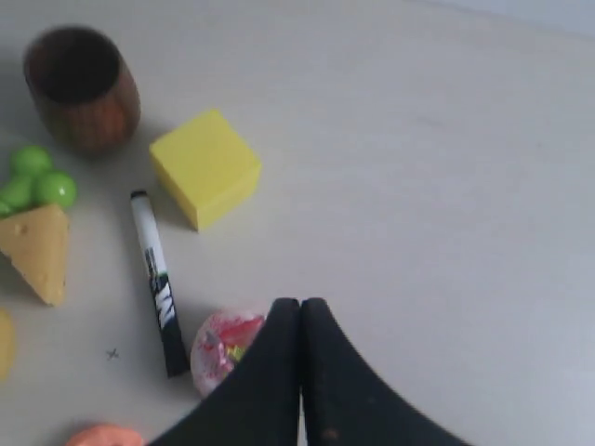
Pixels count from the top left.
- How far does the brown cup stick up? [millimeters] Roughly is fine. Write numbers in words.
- Seventy-six millimetres.
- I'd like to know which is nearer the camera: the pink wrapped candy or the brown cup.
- The pink wrapped candy.
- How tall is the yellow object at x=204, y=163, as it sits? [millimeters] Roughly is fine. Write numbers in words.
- Fifty-eight millimetres.
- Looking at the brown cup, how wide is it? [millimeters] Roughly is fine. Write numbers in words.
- Sixty-nine millimetres.
